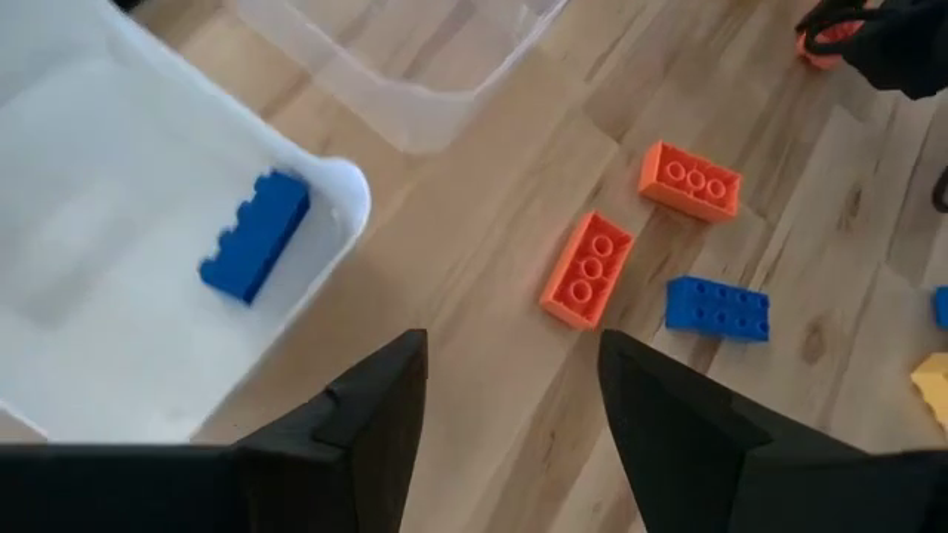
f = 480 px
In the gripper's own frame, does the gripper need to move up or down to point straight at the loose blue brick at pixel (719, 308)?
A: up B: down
B
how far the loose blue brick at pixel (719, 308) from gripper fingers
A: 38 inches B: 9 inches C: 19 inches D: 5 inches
B
